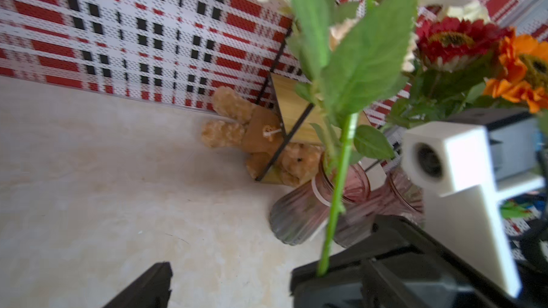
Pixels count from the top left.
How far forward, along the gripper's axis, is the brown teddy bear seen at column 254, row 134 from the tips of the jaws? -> Approximately 40.1 centimeters.
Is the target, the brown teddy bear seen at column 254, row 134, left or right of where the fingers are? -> From what I can see, left.
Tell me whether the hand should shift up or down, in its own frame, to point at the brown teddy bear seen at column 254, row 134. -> It's down in the gripper's frame.
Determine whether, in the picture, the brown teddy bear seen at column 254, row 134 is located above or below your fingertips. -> In the picture, the brown teddy bear seen at column 254, row 134 is above the fingertips.
